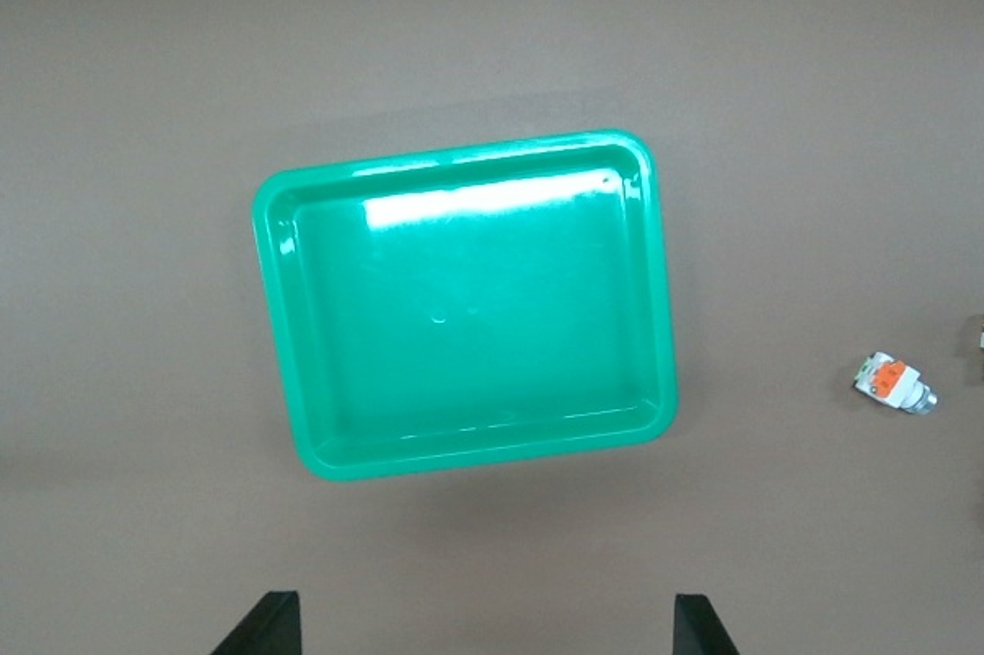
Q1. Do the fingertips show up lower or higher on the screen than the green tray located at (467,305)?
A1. lower

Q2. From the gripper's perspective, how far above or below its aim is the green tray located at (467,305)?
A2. up by 8.3 cm

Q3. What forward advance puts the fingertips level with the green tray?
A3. about 40.0 cm

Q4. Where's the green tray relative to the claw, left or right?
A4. left

